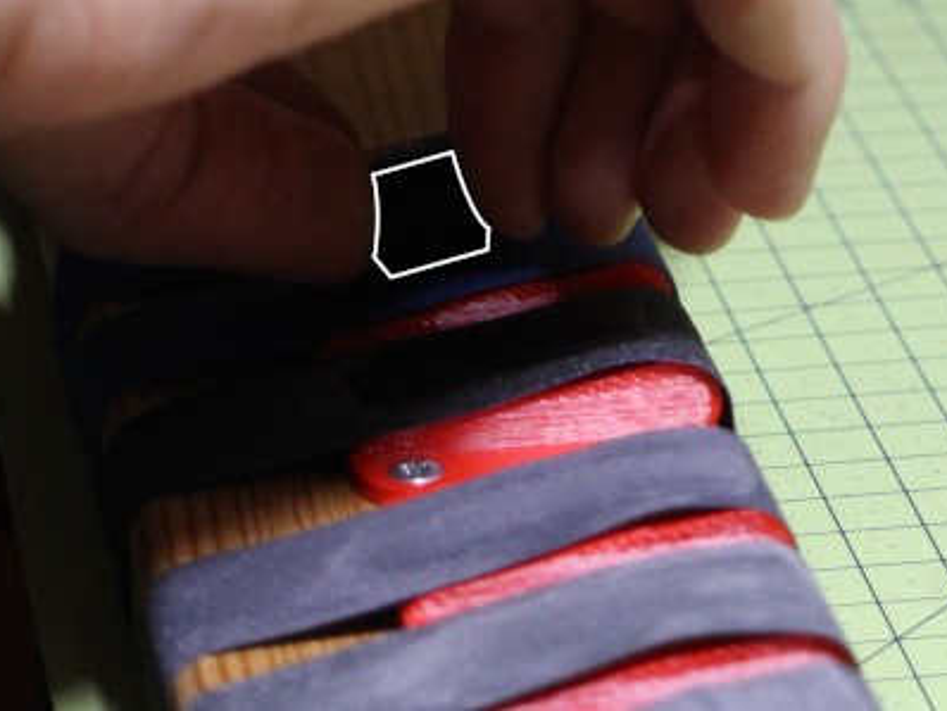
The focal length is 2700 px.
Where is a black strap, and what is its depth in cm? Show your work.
Pixel: (384, 393)
Edge pixels: (103, 469), (684, 312)
Apparent size = sqrt((684 - 103)^2 + (469 - 312)^2) = 602 px
Actual size: about 8.7 cm
Depth = focal length * actual size / apparent size = 2700 * 8.7 / 602 = 39.0 cm
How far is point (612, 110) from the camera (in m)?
0.414
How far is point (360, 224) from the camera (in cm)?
41.2
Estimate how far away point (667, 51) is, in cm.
40.9
